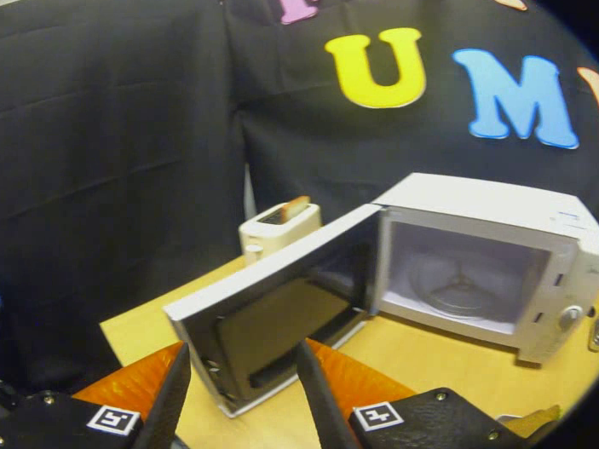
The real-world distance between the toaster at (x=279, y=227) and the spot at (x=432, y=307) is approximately 38.2 centimetres.
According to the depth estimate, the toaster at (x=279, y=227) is 62.9 centimetres from the camera.
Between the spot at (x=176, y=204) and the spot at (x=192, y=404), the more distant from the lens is the spot at (x=176, y=204).
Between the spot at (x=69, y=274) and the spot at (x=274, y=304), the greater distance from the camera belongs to the spot at (x=69, y=274).
